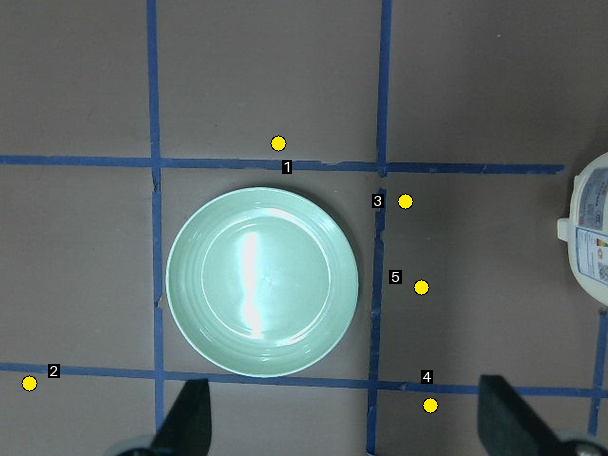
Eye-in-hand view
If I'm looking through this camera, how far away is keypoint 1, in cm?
Roughly 47.0 centimetres.
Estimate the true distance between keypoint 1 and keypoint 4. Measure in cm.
Roughly 33.9 centimetres.
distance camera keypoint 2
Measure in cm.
Roughly 52.3 centimetres.
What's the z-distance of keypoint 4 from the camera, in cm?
Roughly 49.9 centimetres.
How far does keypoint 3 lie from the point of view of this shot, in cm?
Roughly 47.1 centimetres.
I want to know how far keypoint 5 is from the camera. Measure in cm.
Roughly 48.2 centimetres.
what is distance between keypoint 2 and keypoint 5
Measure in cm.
Roughly 47.6 centimetres.
